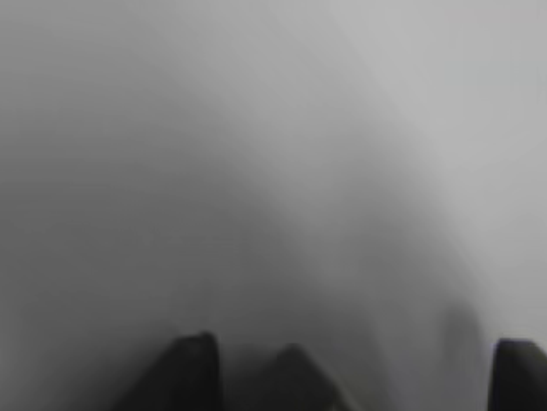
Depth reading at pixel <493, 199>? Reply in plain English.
Roughly 0.141 metres from the viewpoint.
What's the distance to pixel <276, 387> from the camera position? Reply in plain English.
0.126 metres.
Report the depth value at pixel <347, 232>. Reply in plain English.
I'd estimate 0.131 metres.
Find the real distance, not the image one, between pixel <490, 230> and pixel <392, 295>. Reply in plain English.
Best guess: 0.021 metres.
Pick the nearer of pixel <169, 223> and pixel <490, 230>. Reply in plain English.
Pixel <169, 223> sits closer.
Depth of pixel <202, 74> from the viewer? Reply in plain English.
The camera is 0.121 metres from pixel <202, 74>.
